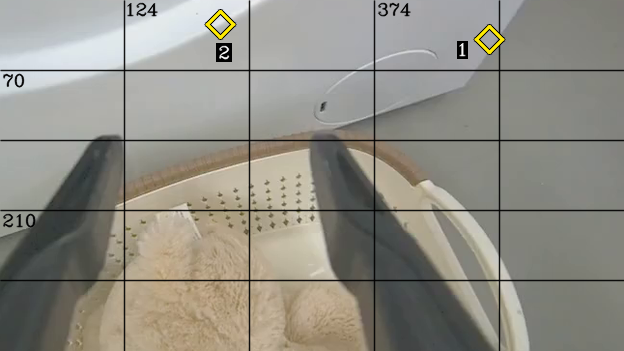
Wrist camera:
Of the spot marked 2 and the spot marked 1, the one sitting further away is the spot marked 1.
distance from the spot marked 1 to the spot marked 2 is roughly 26 cm
